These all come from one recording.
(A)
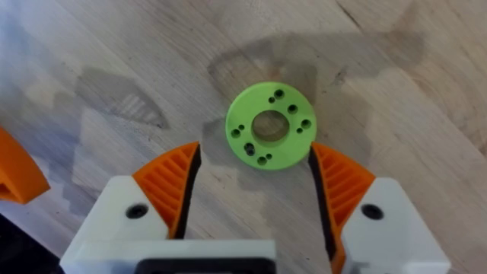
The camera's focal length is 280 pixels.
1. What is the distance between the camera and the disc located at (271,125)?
About 28.9 centimetres from the camera.
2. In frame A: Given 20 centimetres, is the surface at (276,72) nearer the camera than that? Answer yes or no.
No.
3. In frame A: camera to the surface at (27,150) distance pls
It's roughly 33.0 centimetres from the lens.
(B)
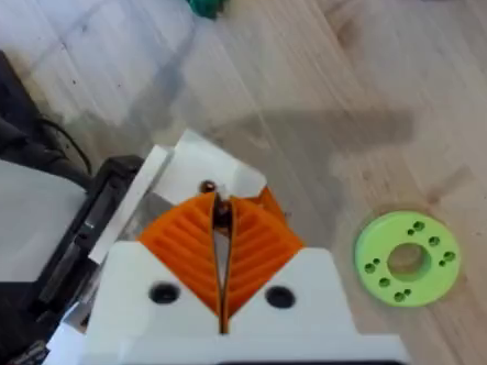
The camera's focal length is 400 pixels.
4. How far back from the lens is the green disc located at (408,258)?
Around 39.9 centimetres.
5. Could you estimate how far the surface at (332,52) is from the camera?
Estimated at 37.7 centimetres.
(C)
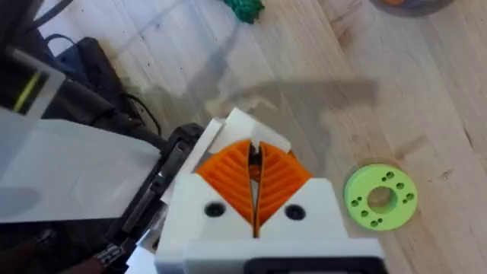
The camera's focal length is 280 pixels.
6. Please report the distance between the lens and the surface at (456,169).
The surface at (456,169) sits about 36.5 centimetres away.
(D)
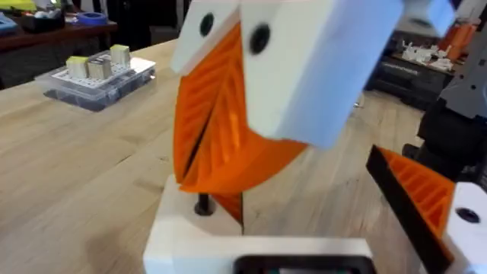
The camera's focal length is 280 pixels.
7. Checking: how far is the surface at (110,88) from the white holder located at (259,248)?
Approximately 52.1 centimetres.
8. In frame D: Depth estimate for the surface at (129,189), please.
Close to 36.5 centimetres.
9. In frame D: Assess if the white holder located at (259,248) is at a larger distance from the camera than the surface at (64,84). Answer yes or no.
No.
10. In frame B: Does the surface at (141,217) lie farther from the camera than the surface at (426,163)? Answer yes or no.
No.
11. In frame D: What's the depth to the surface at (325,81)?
Depth: 9.7 centimetres.
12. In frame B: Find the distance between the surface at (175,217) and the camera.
15.5 centimetres, roughly.
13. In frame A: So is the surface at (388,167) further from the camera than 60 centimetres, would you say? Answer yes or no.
No.
